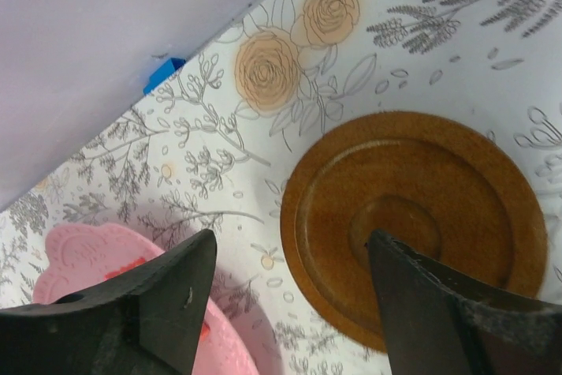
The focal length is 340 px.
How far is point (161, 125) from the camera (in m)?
0.215
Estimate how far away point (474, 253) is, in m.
0.132
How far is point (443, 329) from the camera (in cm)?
7.5
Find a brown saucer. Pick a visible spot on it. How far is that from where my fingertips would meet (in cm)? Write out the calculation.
Where the fingertips would meet: pixel (291, 235), depth ≈ 14.9 cm
Brown saucer: pixel (402, 173), depth ≈ 14.0 cm
Ahead = object depth - fingertip depth = 14.0 - 14.9 = -0.9 cm
Right of the fingertips ≈ 4.6 cm
Down from the fingertips ≈ -2.7 cm
Straight-line distance = sqrt(ahead^2 + right^2 + down^2) = sqrt((-0.9)^2 + 4.6^2 + (-2.7)^2) = 5.4 cm
